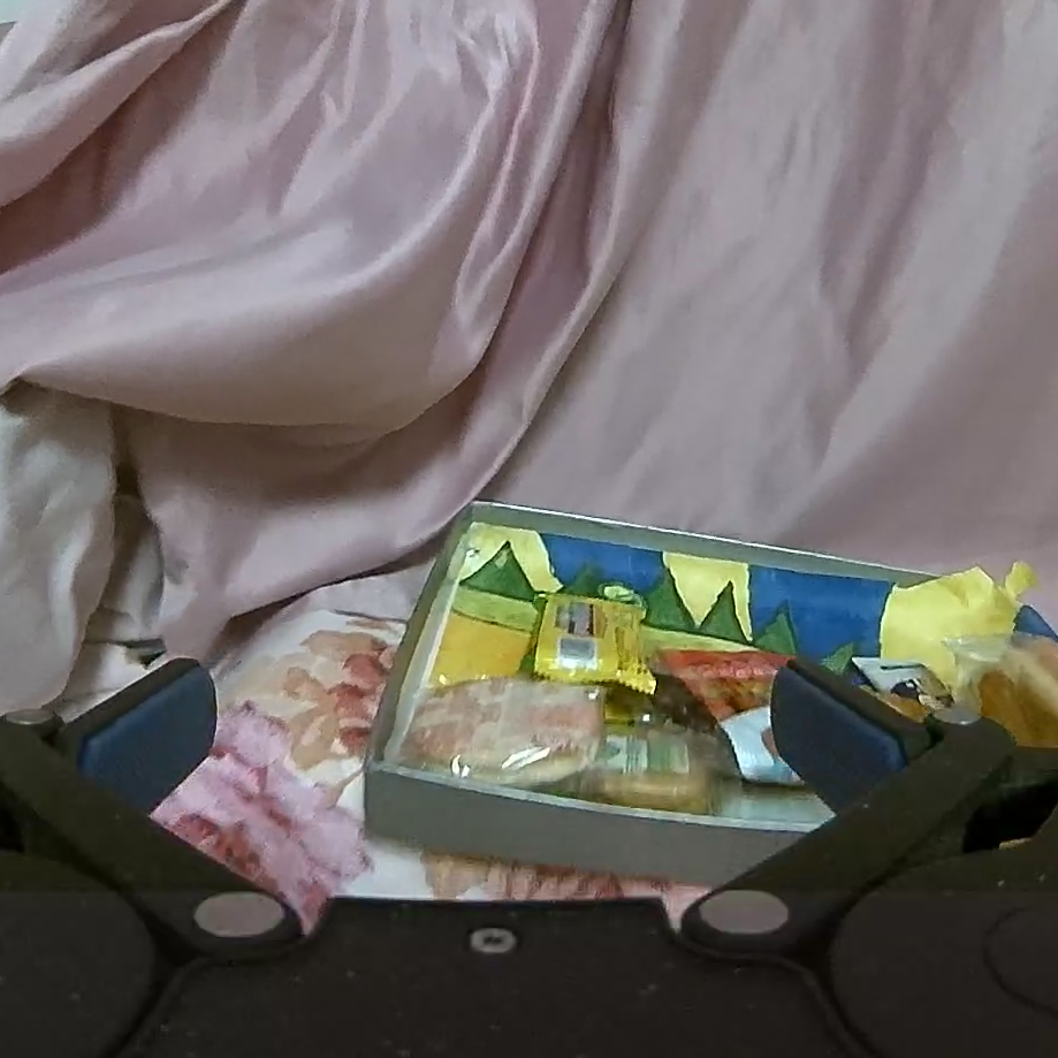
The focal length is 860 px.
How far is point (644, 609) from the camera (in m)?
0.48
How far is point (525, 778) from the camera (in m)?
0.28
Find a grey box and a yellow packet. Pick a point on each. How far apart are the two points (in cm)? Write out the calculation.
Grey box: at (416, 806), depth ≈ 27.8 cm
Yellow packet: at (583, 634), depth ≈ 38.6 cm
Difference across the image ≈ 7.8 cm
Depth difference = 38.6 − 27.8 = 10.8 cm
Distance = √(difference across the image² + depth difference²) = √(7.8² + 10.8²) = 13.3 cm
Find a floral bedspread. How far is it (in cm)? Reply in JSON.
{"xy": [275, 801], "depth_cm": 32.0}
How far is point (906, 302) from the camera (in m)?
0.53
